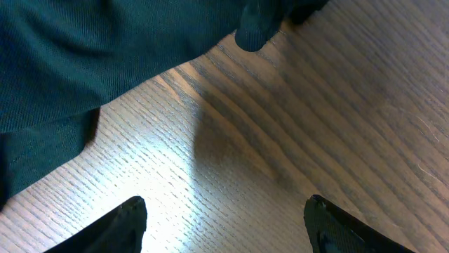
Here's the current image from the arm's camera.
The gripper must shift which way to line up with the dark garment at (x=85, y=48), left or right?
Answer:
left
How much approach distance remains between the fingertips and the dark garment at (x=85, y=48)?
Answer:
About 55mm.
